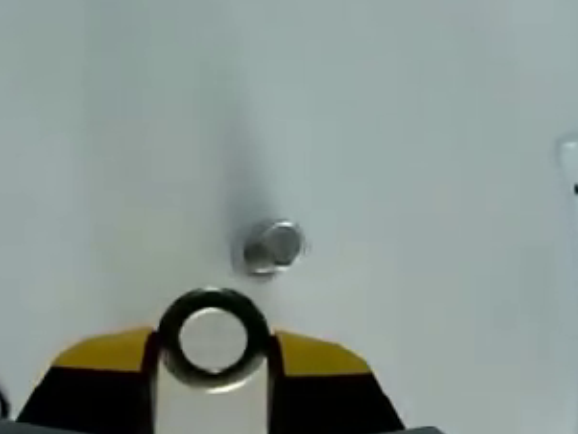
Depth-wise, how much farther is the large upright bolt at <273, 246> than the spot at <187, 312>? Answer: 1.2 inches.
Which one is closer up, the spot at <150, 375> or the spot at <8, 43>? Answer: The spot at <150, 375>.
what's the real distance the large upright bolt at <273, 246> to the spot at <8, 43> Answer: 8.3 inches.
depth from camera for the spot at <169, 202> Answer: 8.2 inches.
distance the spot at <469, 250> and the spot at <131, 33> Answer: 9.9 inches.
